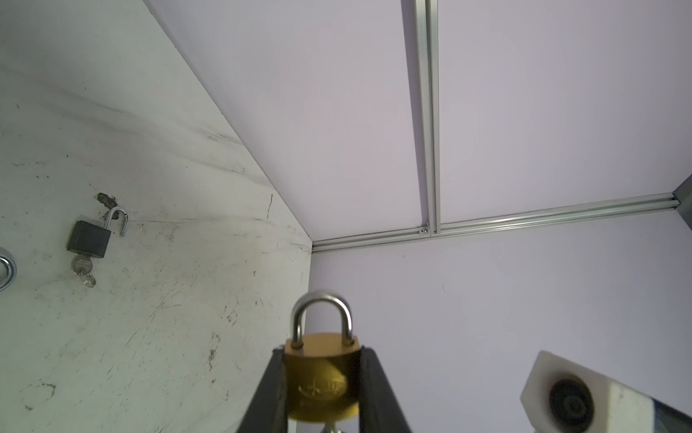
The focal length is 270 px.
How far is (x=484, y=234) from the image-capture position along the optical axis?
32.81 inches

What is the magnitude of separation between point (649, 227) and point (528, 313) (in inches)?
14.09

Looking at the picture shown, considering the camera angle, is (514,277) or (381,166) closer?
(381,166)

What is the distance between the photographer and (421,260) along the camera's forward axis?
844 mm

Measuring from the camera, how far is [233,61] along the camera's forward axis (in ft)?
1.530

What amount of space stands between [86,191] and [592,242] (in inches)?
40.41

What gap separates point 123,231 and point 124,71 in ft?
0.632

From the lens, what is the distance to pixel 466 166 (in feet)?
2.149

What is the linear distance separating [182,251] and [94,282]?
0.403ft

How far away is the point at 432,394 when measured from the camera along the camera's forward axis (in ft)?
2.253

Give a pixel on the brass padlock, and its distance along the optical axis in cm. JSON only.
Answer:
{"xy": [322, 380], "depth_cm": 8.0}

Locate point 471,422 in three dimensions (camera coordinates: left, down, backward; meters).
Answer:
(-0.277, 0.428, -0.648)

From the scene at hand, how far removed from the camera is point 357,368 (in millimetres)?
88

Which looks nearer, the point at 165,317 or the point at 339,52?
the point at 165,317

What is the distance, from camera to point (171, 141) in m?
0.388

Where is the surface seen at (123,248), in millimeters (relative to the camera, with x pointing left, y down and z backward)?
(260, 35, -304)

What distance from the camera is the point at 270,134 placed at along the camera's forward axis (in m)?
0.588

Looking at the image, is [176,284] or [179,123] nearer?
[176,284]
